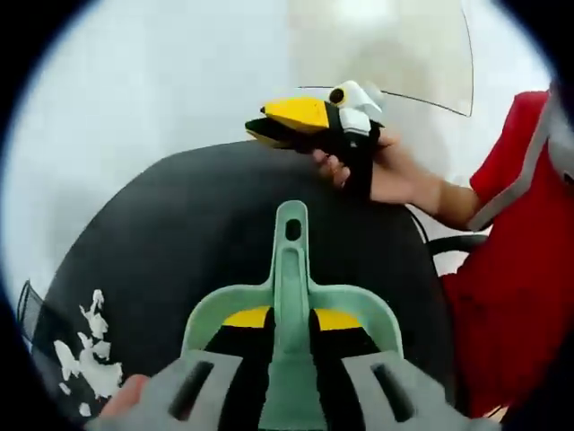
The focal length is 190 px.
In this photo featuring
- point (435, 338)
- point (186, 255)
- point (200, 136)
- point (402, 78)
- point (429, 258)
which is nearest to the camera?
point (435, 338)

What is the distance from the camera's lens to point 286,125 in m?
0.122

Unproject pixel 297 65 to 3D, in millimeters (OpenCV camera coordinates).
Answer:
(13, -411, 377)

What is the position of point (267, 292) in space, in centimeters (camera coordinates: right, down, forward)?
(-1.7, 4.9, 12.5)

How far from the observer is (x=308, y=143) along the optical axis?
0.156m

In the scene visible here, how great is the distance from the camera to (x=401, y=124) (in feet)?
1.434

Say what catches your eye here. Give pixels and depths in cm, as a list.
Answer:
- dustpan (291,287): 12.3 cm

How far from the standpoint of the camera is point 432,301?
0.125 meters

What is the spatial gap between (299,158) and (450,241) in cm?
42.6

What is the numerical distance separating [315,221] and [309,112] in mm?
129

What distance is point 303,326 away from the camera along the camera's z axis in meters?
0.103

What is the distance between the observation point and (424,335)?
0.103 m

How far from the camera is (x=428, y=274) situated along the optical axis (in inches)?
5.80

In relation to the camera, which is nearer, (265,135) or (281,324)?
(281,324)

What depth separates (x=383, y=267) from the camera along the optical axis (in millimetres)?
163

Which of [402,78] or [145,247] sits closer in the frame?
[145,247]

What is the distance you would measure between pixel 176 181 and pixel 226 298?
338 millimetres

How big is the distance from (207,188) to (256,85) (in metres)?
0.342
